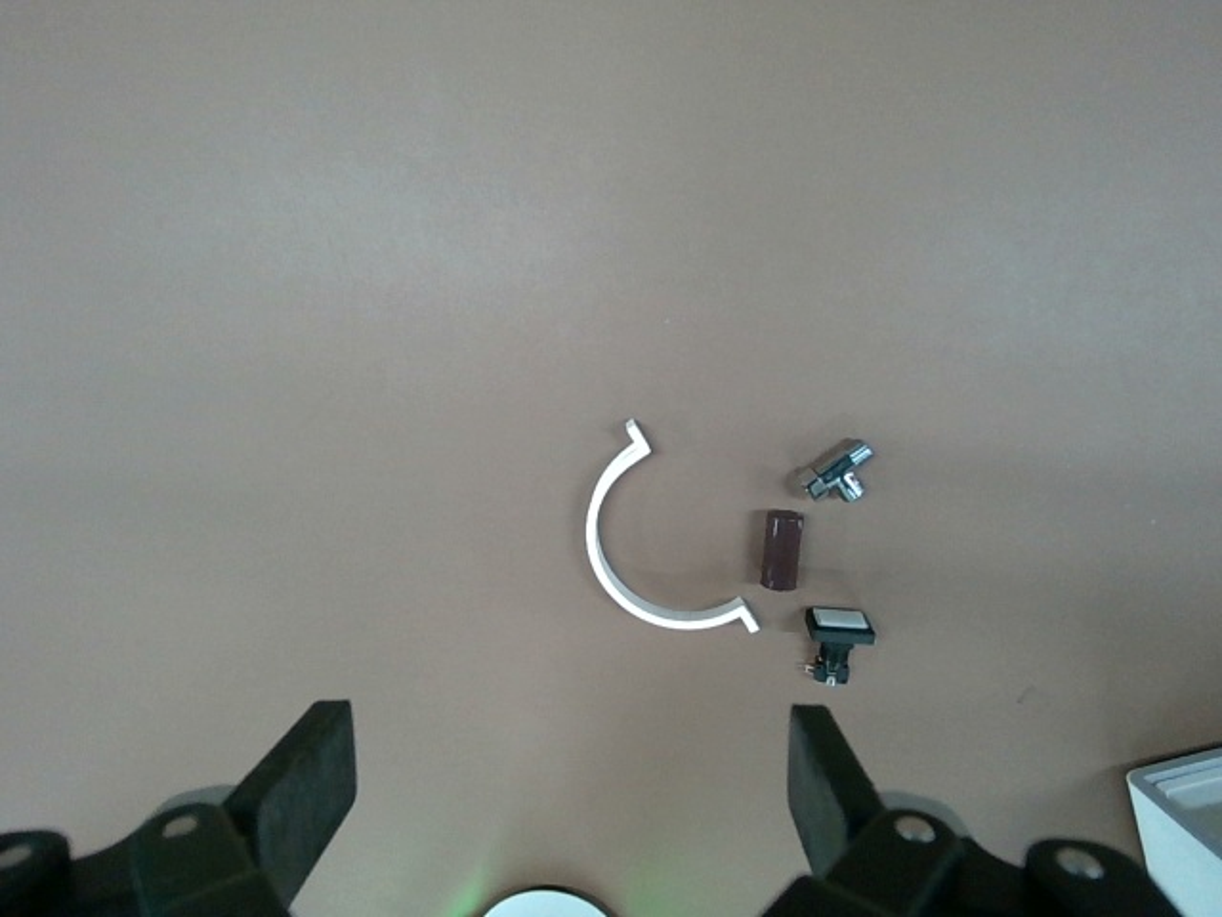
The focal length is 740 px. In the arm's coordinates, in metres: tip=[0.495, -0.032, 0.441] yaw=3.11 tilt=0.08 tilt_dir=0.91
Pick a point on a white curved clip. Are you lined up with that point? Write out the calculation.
White curved clip: at (638, 449)
Where the gripper would land: (628, 464)
Offset right in the picture ≈ 0.009 m
Offset up in the picture ≈ 0.012 m
Picture right, in the arm's axes = (cos(yaw), sin(yaw)) = (cos(3.11), sin(3.11)) = (-1.000, 0.032)
Picture up, in the arm's axes = (-sin(yaw), cos(yaw)) = (-0.032, -1.000)
Move = offset right × picture right + offset up × picture up = 0.009 × (-1.000, 0.032) + 0.012 × (-0.032, -1.000) = (-0.009, -0.012) m
Target = tip + move = (0.495, -0.032) + (-0.009, -0.012) = (0.486, -0.044) m
Length of the move = √((-0.009)² + (-0.012)²) = 0.015 m
Lined up (within 0.02 m)? 0.015 < 0.02, so yes
